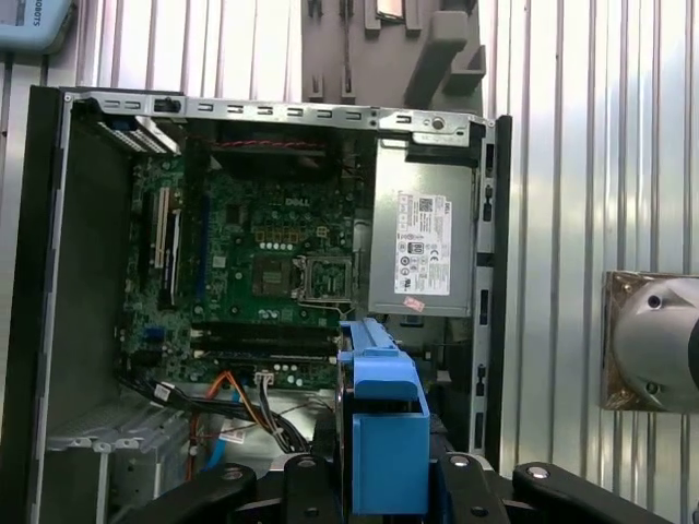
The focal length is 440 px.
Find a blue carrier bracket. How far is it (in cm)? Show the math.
Position in the image: (389, 441)
Endpoints: (353, 420), (428, 414)
Span in pixels = √((428 - 353)² + (420 - 414)²) = 75 px
Physical span ≈ 2.0 cm
Distance = focal length · physical span / span in pixels = 440 · 2.0 / 75 = 11.7 cm
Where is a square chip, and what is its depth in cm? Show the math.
Position in the image: (270, 270)
Endpoints: (252, 276), (291, 276)
Span in pixels = 291 - 252 = 39 px
Physical span ≈ 4.1 cm
Distance = focal length · physical span / span in pixels = 440 · 4.1 / 39 = 46.3 cm
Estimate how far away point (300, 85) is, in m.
0.501
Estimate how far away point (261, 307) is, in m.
0.469
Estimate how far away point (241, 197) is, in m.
0.474
